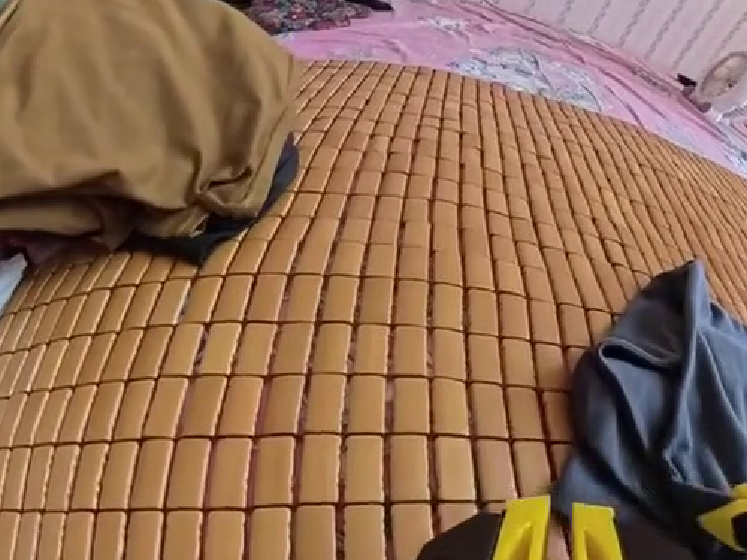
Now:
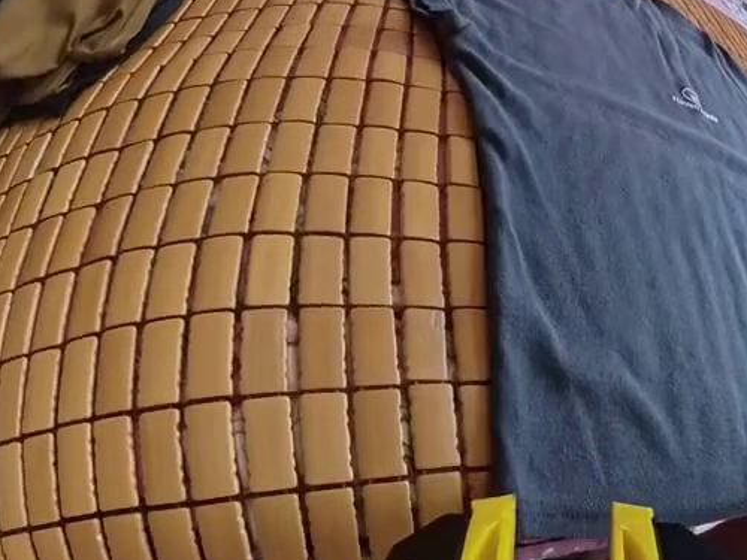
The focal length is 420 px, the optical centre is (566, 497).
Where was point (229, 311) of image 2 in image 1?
[418, 499]
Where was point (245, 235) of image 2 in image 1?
[422, 431]
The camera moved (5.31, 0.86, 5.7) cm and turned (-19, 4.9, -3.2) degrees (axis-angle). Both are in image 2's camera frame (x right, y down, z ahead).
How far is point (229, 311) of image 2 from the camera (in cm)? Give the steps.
Same point in image 1: (418, 499)
Lens distortion: too large to triangulate
Estimated depth ≈ 13.7 cm
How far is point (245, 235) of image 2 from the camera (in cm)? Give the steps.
Same point in image 1: (422, 431)
Lens distortion: too large to triangulate
Estimated depth ≈ 13.7 cm
